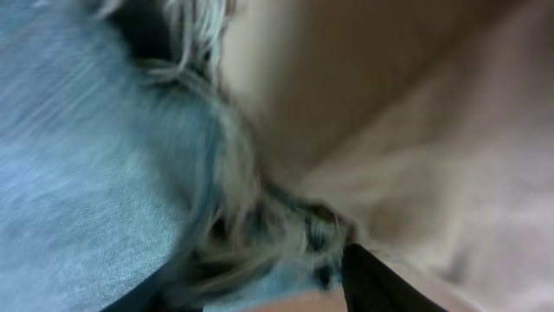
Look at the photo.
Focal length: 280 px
Prompt: Which vertical way does the arm shift, in its camera's picture, to aim straight at the light blue jeans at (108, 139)?
Response: up

Prompt: Tell me the distance between the camera and the light blue jeans. Answer in inches.
Response: 3.1

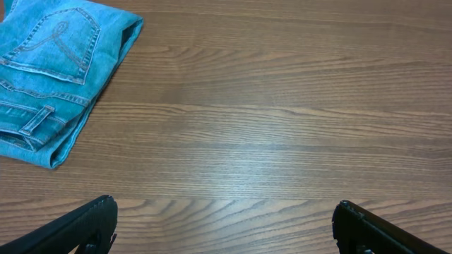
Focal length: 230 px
Prompt: Which vertical way does the arm shift, in its camera's picture, to aim straight at the back pocket?
Response: up

Prompt: Tell me the distance between the camera and the back pocket. Answer in inches.
Response: 14.3

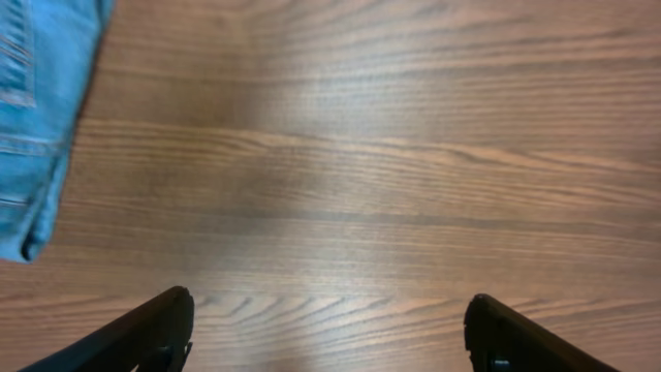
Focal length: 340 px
Prompt: Which vertical way does the arm shift, in its camera's picture, to aim straight at the light blue jeans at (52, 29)?
Response: up

Prompt: Tell me the distance between the camera and the light blue jeans. Answer in inches.
Response: 8.9

